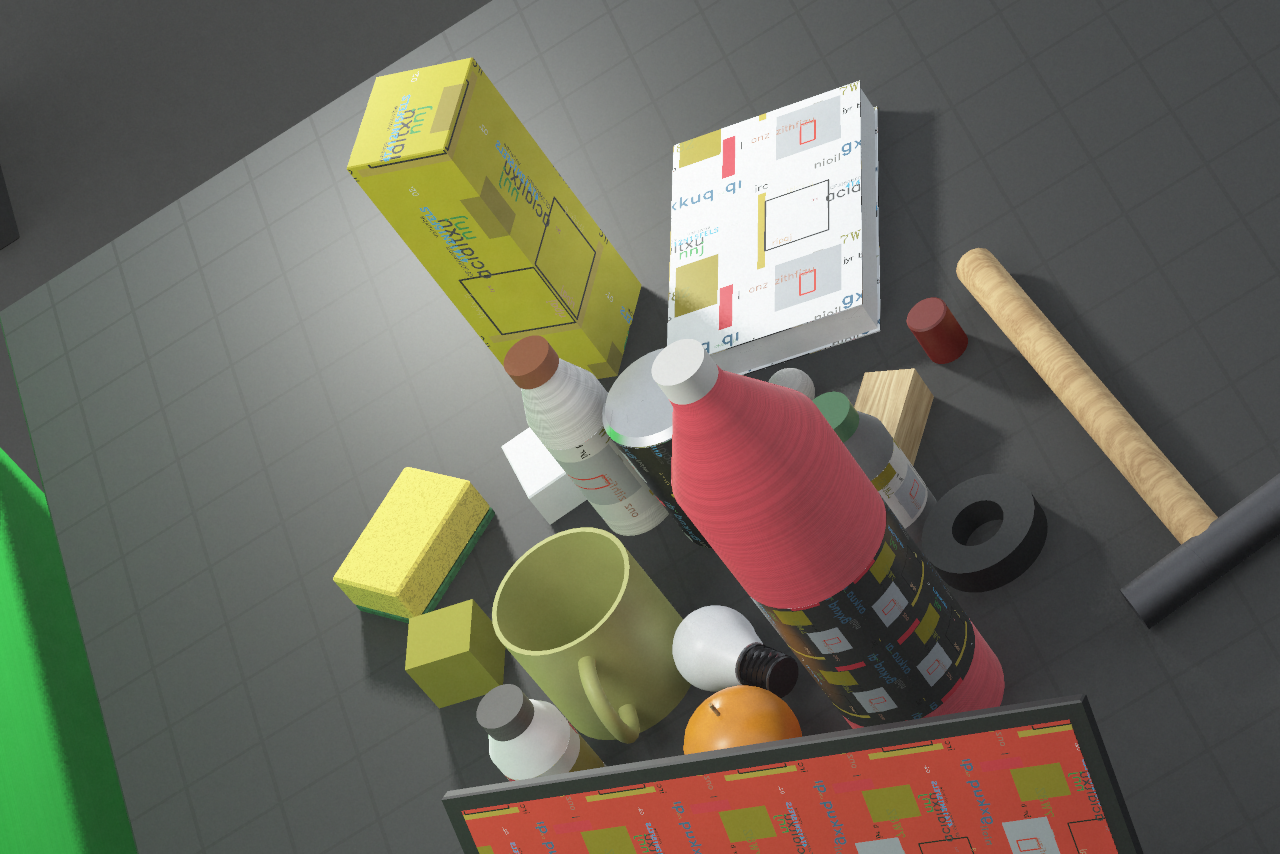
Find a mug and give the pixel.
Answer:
(579, 658)

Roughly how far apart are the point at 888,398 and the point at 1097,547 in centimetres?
17.8

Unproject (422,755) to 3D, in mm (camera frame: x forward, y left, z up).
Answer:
(2430, 130, -196)

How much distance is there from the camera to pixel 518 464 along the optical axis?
2.505m

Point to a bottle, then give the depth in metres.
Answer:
(819,547), 2.107 metres

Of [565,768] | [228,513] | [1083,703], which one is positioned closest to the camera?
[1083,703]

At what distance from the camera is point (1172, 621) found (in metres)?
2.218

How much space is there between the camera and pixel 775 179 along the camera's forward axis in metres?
2.559

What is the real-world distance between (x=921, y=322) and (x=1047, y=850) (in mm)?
505

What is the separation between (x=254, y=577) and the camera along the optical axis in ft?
8.540

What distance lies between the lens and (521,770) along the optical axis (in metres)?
2.287

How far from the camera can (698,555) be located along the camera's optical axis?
2424 mm

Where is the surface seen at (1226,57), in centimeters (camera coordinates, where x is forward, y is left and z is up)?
(247.2, -35.6, 22.4)

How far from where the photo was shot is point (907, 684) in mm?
2187

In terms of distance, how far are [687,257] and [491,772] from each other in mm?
367

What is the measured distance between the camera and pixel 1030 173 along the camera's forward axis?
98.08 inches

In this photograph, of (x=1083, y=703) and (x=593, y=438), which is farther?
(x=593, y=438)

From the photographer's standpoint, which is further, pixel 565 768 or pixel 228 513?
pixel 228 513

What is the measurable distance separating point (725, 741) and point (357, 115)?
0.770 metres
